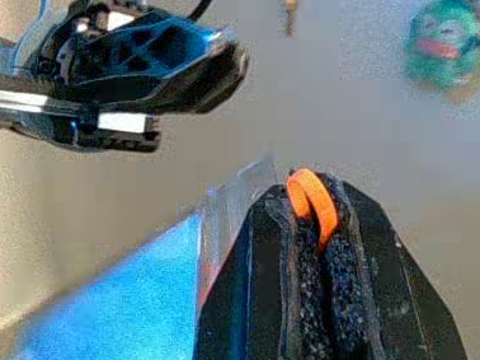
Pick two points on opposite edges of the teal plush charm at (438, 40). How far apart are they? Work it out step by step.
Actual span ≈ 7.5 cm
Edge pixels: (408, 39), (479, 43)
Span in pixels = √((479 - 408)² + (43 - 39)²) = 71 px
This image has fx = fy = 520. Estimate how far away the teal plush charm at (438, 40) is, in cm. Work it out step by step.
Depth = focal length × actual span / span in pixels = 520 × 7.5 / 71 = 54.9 cm
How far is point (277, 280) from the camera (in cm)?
7.4
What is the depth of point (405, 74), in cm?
60.1
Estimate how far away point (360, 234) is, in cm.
8.4
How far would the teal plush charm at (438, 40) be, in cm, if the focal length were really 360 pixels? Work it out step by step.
Depth = focal length × actual span / span in pixels = 360 × 7.5 / 71 = 38.0 cm
